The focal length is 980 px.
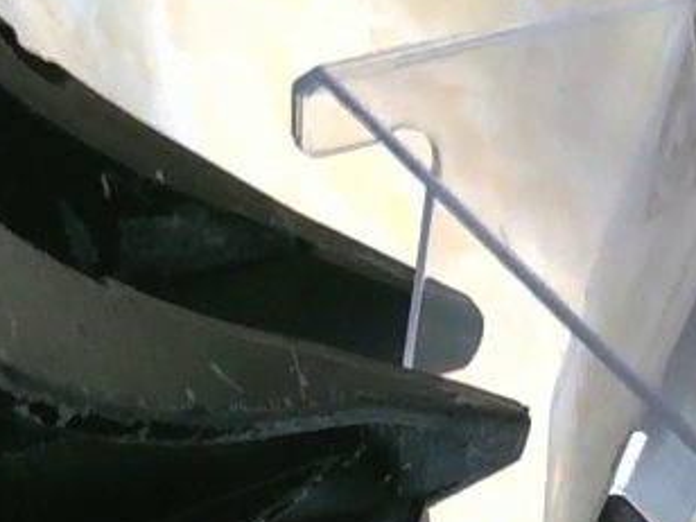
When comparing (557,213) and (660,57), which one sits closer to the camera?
(660,57)

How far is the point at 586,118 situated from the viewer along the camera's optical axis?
0.164 meters

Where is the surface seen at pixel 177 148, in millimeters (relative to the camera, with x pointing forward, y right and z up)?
(137, -21, 14)

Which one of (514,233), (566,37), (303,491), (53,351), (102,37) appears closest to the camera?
(53,351)

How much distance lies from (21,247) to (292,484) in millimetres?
50

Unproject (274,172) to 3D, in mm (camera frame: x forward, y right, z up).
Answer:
(282, -18, 23)

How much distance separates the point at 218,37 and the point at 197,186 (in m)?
0.160

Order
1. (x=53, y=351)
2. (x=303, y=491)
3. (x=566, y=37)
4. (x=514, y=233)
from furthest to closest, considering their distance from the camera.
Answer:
(x=514, y=233) → (x=566, y=37) → (x=303, y=491) → (x=53, y=351)

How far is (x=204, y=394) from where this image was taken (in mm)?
98

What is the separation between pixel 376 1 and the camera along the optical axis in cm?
21.0

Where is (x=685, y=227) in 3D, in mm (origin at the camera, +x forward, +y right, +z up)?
(149, 53, 6)

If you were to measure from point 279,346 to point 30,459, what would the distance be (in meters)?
0.029

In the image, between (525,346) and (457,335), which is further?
(525,346)

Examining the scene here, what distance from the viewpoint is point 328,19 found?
0.752 feet

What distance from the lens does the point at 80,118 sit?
124 mm

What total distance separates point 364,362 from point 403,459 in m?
0.016

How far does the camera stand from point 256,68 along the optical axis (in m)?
0.271

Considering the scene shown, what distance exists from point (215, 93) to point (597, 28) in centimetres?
16.2

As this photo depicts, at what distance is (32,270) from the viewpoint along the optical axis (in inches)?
3.51

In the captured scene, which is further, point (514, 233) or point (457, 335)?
point (514, 233)

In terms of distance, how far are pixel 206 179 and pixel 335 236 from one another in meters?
0.022

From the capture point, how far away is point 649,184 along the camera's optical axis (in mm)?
155

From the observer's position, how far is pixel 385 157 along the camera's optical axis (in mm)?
227
